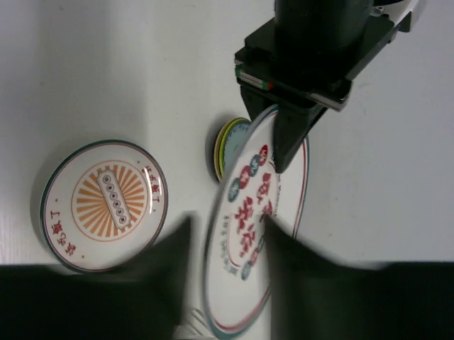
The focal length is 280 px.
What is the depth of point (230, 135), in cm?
53.5
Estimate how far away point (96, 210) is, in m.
0.361
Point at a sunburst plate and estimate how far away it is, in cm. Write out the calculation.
Location: (104, 205)
Opposite edges: (45, 239), (160, 169)
Size in the image = sqrt((160 - 45)^2 + (239 - 169)^2) = 135 px
Actual size ≈ 17.9 cm
Distance from the camera = focal length * actual size / size in the image = 280 * 17.9 / 135 = 37.1 cm
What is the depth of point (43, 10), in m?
0.301
